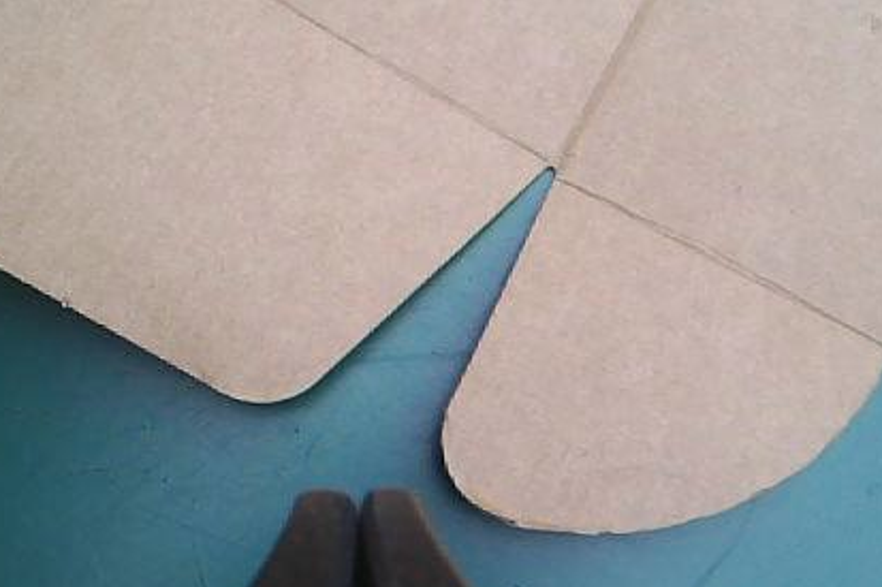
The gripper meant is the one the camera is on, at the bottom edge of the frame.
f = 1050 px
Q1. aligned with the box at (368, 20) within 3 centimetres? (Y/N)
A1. N.

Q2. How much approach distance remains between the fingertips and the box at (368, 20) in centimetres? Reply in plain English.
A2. Counting only the direction the gripper points, the box at (368, 20) is ahead of the jaw tips by 17.4 centimetres.

